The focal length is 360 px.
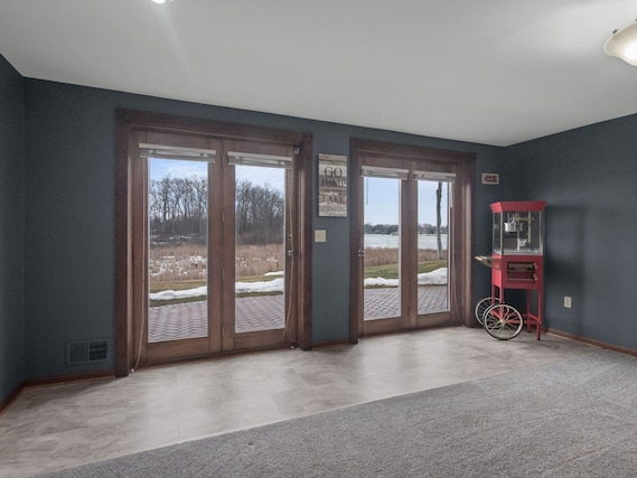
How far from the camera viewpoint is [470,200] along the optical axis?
476cm

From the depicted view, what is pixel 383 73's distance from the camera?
9.02ft

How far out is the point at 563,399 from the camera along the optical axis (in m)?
2.65

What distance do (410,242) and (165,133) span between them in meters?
3.00

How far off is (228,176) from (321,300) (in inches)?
63.6

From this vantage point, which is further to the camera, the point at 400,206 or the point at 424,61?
the point at 400,206

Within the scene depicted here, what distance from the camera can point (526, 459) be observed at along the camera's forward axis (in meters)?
1.94

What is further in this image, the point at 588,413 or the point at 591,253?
the point at 591,253

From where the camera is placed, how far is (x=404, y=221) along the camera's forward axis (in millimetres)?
4489

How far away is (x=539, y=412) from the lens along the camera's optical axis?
2.45m

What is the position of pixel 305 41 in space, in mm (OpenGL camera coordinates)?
(-85, 1255, -2304)

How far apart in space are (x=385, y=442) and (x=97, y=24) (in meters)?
2.97

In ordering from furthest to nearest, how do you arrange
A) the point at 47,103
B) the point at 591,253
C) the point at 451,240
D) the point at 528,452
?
the point at 451,240
the point at 591,253
the point at 47,103
the point at 528,452

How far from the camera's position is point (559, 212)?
440 centimetres

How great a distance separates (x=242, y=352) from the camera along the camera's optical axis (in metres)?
3.69

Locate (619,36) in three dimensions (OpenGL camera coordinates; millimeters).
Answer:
(1573, 1058, -1866)

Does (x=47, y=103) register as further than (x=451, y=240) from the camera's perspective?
No

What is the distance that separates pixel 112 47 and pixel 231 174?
146cm

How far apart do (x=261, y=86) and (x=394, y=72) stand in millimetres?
1089

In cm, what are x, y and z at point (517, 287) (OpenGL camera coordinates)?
(233, -56, -420)

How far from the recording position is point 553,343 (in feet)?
13.3

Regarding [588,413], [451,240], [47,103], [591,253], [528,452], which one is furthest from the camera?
[451,240]

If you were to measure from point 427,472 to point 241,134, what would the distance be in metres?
3.10
